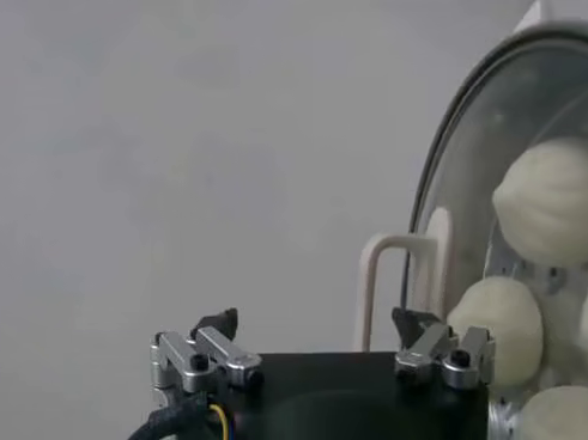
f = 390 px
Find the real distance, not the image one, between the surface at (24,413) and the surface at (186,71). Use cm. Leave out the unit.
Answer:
50.8
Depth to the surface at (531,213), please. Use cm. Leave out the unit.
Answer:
22.2
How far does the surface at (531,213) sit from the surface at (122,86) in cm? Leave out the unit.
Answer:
52.6
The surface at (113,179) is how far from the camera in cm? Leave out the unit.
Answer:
53.9
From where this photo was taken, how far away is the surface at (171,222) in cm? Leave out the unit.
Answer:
53.7
